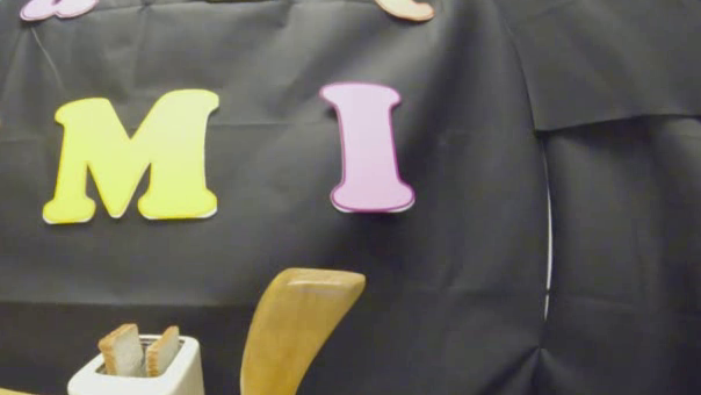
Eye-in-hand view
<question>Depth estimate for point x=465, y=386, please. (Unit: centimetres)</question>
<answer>The camera is 70.9 centimetres from point x=465, y=386.</answer>
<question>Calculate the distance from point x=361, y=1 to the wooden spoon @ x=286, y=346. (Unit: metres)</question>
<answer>Just about 0.962 metres.</answer>
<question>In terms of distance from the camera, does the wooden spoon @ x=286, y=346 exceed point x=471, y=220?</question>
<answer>No.</answer>
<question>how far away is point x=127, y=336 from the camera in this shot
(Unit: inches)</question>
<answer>14.9 inches.</answer>
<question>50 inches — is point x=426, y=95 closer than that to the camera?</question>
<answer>Yes.</answer>
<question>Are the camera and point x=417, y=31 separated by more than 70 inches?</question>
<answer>No.</answer>
